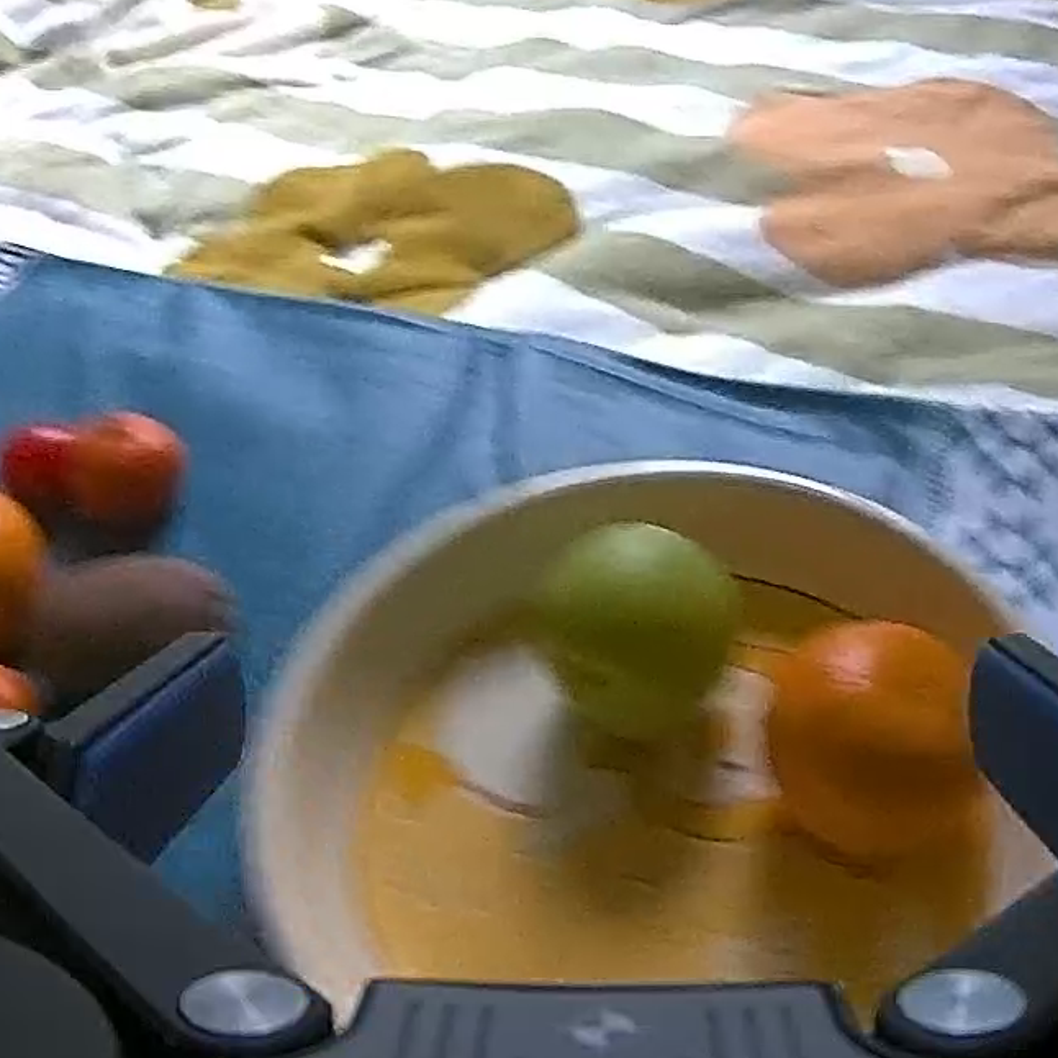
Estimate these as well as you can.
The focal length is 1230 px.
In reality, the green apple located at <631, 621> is 5.1cm wide.
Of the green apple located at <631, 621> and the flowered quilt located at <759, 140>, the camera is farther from the flowered quilt.
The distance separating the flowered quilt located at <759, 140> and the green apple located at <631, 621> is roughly 67.1cm.
